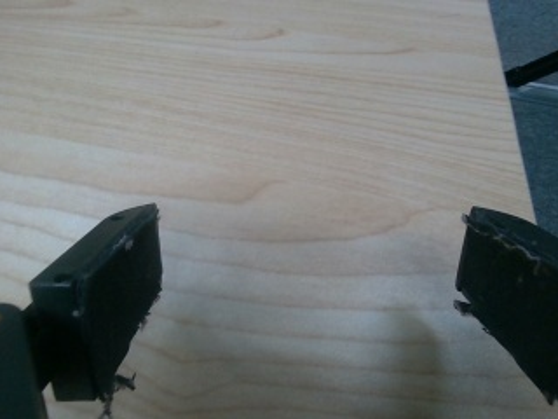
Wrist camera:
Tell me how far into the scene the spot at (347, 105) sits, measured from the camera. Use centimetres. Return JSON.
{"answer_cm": 16.4}
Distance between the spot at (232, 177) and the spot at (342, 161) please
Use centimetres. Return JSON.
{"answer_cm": 4.2}
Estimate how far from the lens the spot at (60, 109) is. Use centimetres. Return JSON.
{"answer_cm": 15.6}
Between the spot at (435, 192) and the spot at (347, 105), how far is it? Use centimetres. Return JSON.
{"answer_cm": 5.3}
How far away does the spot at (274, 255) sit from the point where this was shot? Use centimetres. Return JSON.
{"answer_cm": 12.2}
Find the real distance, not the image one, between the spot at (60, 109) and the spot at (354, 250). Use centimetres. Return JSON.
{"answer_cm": 13.3}
